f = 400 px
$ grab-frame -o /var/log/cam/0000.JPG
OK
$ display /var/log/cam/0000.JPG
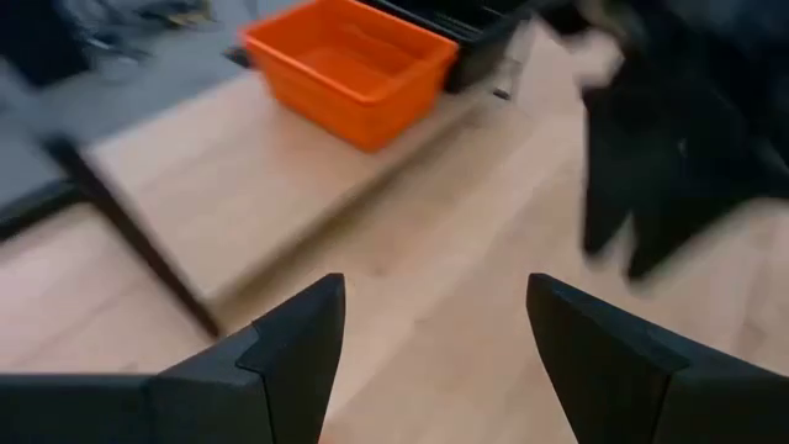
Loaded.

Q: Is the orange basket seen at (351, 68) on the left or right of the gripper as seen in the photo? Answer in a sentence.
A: In the photo, the orange basket seen at (351, 68) is found to the left of the gripper.
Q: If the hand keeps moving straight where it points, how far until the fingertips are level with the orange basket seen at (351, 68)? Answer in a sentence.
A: Moving straight along its axis, the tool tip reaches the level of the orange basket seen at (351, 68) after 34.1 cm.
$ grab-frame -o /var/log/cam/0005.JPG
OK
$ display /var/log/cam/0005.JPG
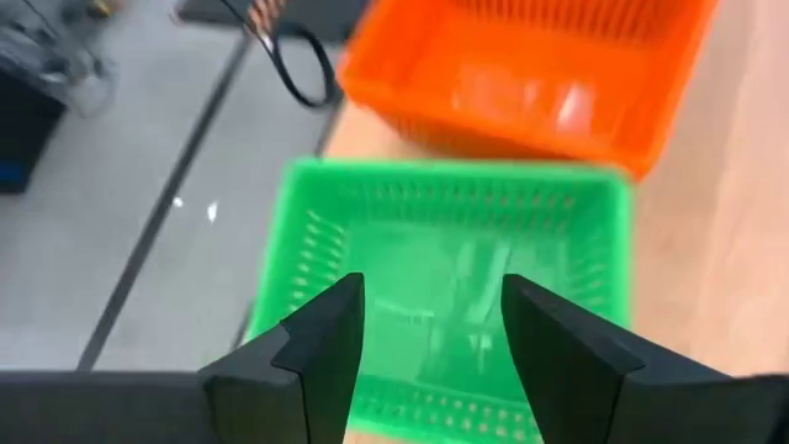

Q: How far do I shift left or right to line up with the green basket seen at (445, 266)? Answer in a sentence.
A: In the left-right direction, the green basket seen at (445, 266) is displaced from the claw by 1.7 cm right.
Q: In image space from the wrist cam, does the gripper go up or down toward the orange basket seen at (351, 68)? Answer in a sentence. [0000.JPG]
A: Going by the hand-eye camera, the hand must shift toward the orange basket seen at (351, 68) up.
